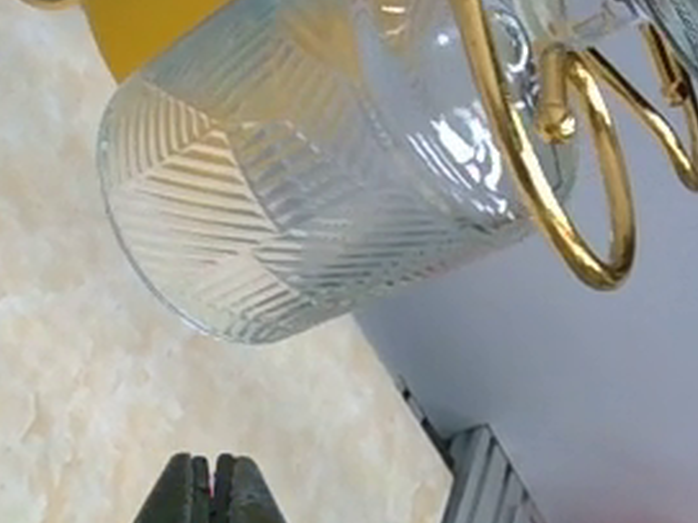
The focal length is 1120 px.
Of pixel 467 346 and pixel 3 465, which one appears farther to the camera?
pixel 467 346

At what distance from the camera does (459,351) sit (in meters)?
0.90

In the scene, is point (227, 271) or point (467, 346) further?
point (467, 346)

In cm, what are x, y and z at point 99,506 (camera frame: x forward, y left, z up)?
(53.1, 12.4, -12.1)

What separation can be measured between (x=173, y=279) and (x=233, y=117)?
3.6 cm

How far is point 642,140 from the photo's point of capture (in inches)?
30.43

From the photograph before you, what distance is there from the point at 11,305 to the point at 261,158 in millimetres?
350

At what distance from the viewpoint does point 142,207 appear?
0.22 m

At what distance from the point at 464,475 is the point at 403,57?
0.71 meters

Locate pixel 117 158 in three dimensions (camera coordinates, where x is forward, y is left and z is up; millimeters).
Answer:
(226, 48, 21)

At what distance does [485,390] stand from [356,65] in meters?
0.73

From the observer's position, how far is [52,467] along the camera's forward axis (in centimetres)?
51.5

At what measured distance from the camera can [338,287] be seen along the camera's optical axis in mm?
223

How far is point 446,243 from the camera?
0.21 m

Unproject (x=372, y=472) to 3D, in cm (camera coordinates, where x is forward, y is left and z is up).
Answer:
(76.3, -1.4, -14.5)

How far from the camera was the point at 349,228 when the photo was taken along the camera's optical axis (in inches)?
8.37

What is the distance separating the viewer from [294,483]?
67.9 centimetres

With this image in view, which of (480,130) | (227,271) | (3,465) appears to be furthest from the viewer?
(3,465)

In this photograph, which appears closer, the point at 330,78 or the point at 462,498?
the point at 330,78

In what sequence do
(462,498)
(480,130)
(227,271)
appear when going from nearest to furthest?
(480,130) < (227,271) < (462,498)

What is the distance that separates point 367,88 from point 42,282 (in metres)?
0.38

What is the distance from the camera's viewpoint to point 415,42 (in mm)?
203

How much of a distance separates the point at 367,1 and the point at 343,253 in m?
0.05
